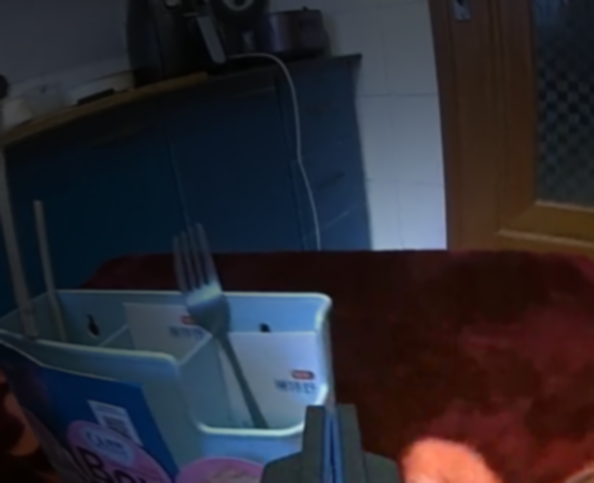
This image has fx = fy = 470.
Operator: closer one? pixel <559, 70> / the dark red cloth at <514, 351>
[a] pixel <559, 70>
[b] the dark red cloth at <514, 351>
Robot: b
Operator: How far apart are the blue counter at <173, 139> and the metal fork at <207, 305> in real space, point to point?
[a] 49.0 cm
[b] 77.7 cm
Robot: b
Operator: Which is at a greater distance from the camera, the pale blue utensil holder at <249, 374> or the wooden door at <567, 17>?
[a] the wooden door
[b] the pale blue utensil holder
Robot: a
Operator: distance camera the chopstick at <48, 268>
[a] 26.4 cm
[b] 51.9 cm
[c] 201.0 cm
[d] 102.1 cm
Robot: a
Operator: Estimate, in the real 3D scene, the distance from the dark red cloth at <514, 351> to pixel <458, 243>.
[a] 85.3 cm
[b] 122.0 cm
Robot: b
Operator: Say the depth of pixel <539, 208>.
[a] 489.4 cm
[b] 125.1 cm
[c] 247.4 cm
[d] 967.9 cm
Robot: b
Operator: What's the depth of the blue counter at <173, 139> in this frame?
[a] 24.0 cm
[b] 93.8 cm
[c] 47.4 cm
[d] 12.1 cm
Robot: b
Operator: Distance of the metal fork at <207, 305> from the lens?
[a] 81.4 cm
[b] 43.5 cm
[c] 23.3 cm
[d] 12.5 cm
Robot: c
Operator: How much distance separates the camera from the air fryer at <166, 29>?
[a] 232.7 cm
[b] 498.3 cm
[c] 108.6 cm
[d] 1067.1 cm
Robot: c
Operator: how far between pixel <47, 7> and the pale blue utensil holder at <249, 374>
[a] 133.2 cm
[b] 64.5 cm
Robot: a
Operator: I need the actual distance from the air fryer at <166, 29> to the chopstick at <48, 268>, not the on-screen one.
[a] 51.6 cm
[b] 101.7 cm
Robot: b
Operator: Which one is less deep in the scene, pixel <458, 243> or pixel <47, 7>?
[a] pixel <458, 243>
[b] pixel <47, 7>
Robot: b
